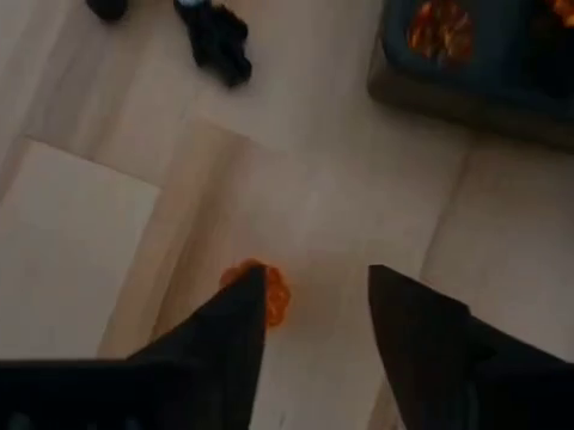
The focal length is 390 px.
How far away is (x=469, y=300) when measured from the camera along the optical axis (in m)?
0.139

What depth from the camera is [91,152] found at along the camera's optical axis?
0.123 m

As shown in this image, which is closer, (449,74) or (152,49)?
(449,74)

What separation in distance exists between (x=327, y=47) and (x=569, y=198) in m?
0.109

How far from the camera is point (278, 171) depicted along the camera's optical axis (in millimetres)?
131

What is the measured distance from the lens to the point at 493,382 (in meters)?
0.054

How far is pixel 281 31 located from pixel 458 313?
10.7 centimetres

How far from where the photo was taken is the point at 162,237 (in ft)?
0.409

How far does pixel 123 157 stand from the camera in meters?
0.124

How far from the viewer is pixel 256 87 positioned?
131 millimetres

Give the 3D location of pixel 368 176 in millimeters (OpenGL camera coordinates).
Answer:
(29, 14, -135)

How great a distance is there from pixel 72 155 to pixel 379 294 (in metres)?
0.102

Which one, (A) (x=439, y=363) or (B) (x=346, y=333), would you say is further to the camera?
(B) (x=346, y=333)

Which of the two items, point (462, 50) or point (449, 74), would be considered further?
point (462, 50)

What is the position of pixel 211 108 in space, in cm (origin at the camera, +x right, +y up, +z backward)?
(-2.5, 3.5, -12.8)

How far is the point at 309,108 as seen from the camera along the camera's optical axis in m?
0.133

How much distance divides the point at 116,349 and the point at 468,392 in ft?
0.340
